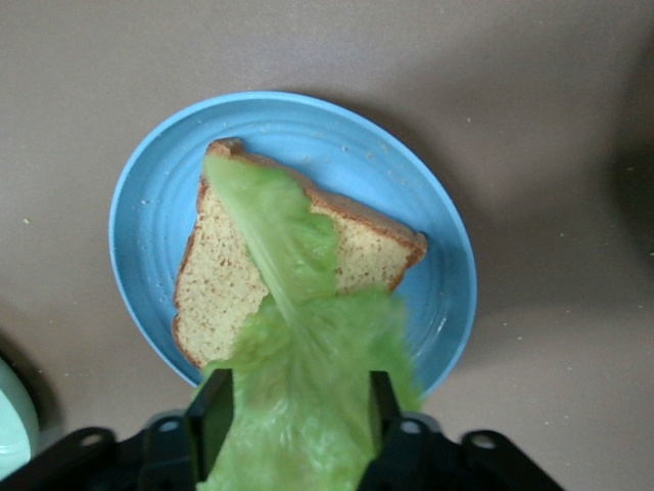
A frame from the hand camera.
From where this photo was taken, how far away is the spot at pixel <550, 99> in centimetres? Return JSON.
Answer:
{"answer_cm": 16.8}
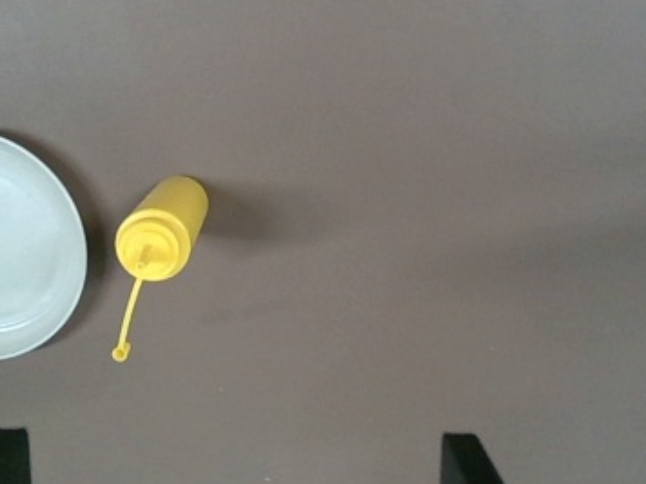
From where this photo was taken, how far away is the spot at pixel <505, 457> in centimetres? Return JSON.
Answer:
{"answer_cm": 64.7}
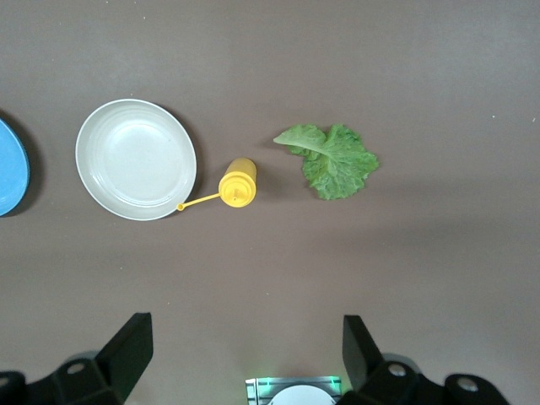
From where this photo was taken, how far away is the spot at pixel <150, 99> in centimetres? Return JSON.
Answer:
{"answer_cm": 52.5}
